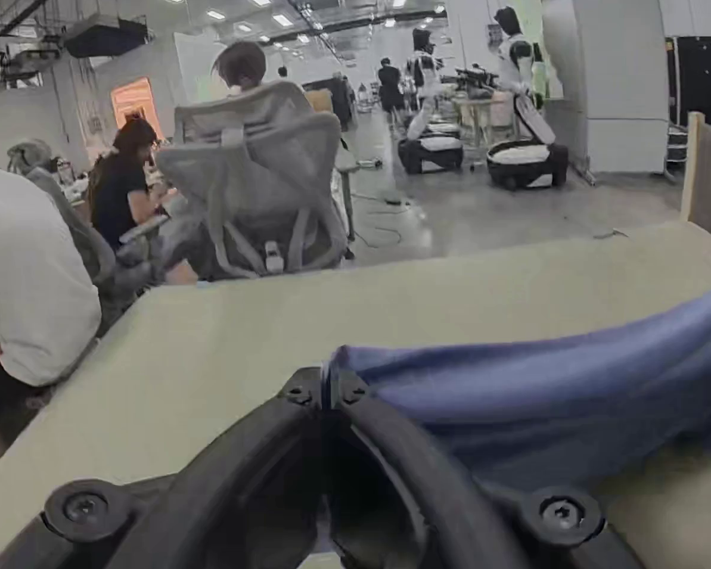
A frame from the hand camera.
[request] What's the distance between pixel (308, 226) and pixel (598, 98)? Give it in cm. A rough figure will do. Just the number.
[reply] 277
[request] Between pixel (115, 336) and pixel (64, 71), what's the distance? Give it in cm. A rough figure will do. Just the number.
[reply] 734
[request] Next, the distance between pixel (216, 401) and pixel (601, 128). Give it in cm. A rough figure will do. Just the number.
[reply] 326
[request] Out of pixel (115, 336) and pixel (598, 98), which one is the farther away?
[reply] pixel (598, 98)
